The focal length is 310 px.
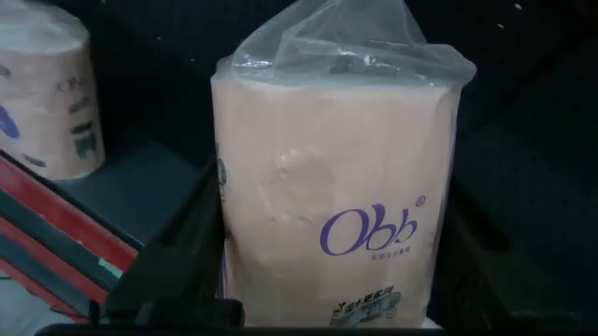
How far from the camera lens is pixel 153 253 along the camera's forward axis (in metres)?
0.077

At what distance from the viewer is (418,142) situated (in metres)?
0.075

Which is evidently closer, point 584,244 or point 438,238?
point 438,238

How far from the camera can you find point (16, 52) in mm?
255

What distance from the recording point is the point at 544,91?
12.89 inches

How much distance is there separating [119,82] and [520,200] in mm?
595

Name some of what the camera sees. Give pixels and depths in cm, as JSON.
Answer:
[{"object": "tissue pack", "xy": [336, 187], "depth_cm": 7.5}]

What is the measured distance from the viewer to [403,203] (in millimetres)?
80

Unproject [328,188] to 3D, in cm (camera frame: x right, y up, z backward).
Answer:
(0.9, -0.5, -7.6)

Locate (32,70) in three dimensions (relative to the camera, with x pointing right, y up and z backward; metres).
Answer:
(-0.226, 0.086, -0.269)

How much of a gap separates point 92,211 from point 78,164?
6.1 centimetres

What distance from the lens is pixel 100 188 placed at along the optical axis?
39.8cm

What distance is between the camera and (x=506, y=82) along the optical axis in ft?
1.106

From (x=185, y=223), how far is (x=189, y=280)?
0.83 inches

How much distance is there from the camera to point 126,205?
0.396 m

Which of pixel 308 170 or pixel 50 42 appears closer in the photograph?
pixel 308 170

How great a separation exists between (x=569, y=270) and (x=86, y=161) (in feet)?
2.226

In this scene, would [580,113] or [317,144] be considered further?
[580,113]
